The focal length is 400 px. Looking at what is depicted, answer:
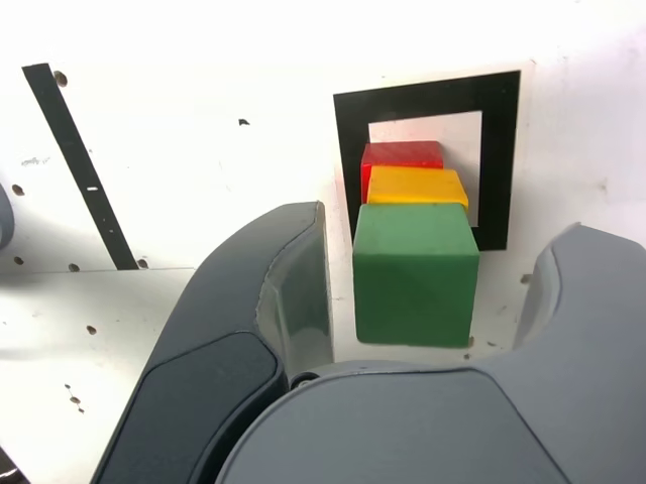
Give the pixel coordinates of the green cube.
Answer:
(416, 272)

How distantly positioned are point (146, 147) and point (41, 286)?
0.180 metres

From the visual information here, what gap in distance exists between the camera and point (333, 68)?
0.213 metres

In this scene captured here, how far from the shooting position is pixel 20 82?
0.811 feet

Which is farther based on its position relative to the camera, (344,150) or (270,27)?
(344,150)

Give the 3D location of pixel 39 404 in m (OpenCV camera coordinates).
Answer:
(-0.307, 0.178, 0.428)

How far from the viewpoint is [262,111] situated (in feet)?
0.759

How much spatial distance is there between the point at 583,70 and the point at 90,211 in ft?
1.052

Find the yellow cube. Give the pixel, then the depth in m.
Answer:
[416, 188], 0.162 m

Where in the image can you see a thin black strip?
(76, 161)

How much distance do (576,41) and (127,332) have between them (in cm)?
37.7

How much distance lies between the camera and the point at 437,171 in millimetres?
184

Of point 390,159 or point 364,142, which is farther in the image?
point 364,142

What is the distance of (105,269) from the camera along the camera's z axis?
0.313 m

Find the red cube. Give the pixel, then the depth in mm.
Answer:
[402,155], 204 mm

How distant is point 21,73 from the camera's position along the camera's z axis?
0.802 ft

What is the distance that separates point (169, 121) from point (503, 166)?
0.663 ft

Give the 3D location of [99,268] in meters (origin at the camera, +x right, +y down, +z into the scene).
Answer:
(-0.177, 0.021, 0.314)

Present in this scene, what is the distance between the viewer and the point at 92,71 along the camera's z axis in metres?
0.236

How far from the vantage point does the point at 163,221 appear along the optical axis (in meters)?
0.281

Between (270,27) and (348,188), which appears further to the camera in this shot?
(348,188)
